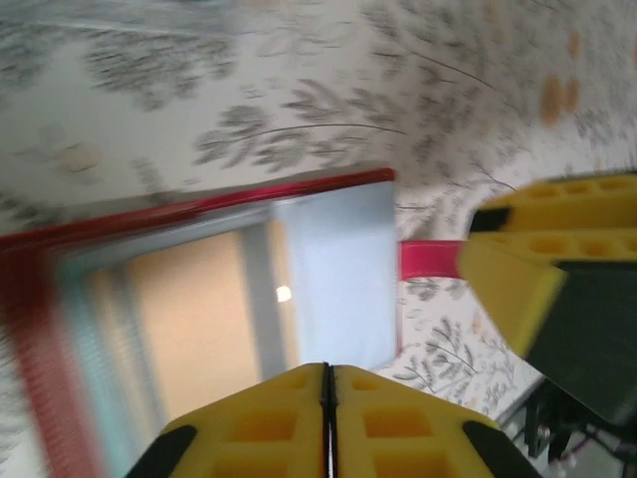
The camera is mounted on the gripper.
Measured in 3D, the distance from point (374, 45) to point (259, 307) is 5 inches.
Point (518, 17) is at a depth of 10 inches.
As for point (374, 45) and point (72, 370), the farther away is point (374, 45).
Point (23, 359) lies at roughly 4 inches from the camera.
Going straight from point (72, 370) to point (369, 315) covers 5 inches.
Point (61, 341) is at a depth of 4 inches.
Point (369, 315) sits 7 inches from the camera.
